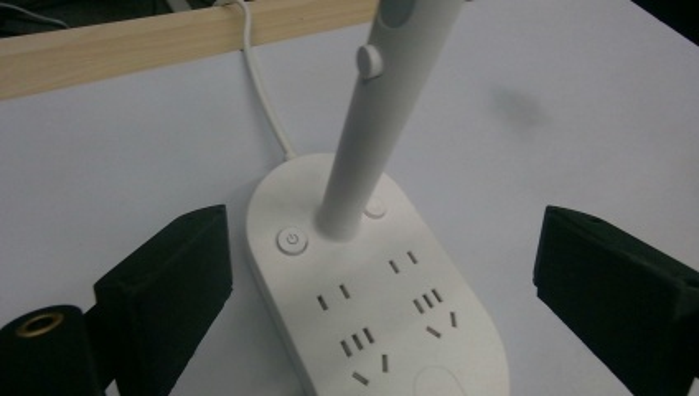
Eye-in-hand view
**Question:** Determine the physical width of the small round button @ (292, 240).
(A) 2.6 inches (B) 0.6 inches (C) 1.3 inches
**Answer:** B

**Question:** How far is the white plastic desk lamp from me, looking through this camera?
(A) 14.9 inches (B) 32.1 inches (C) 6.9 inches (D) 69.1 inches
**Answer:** C

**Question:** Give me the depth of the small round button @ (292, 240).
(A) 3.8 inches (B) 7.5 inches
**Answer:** B

